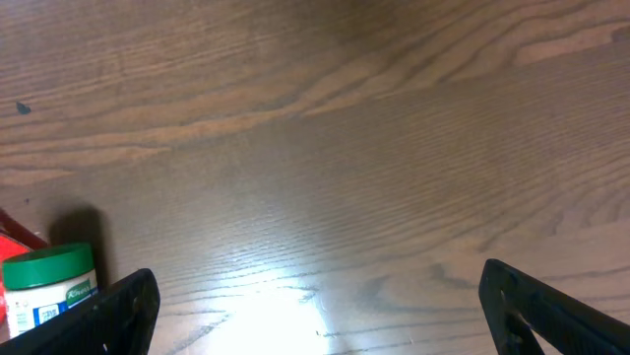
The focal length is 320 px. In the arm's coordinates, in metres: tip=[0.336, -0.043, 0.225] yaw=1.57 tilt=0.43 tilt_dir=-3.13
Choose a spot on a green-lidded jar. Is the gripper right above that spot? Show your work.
Green-lidded jar: pixel (49, 275)
Where the gripper would land: (313, 211)
Offset right in the picture ≈ -0.229 m
Offset up in the picture ≈ -0.053 m
Picture right, in the arm's axes = (cos(yaw), sin(yaw)) = (cos(1.57), sin(1.57)) = (0.001, 1.000)
Picture up, in the arm's axes = (-sin(yaw), cos(yaw)) = (-1.000, 0.001)
Move = offset right × picture right + offset up × picture up = -0.229 × (0.001, 1.000) + (-0.053) × (-1.000, 0.001) = (0.053, -0.229) m
Goal = tip + move = (0.336, -0.043) + (0.053, -0.229) = (0.389, -0.272) m
Distance to move = √(0.053² + (-0.229)²) = 0.235 m
Lined up (within 0.02 m)? 0.235 ≥ 0.02, so no
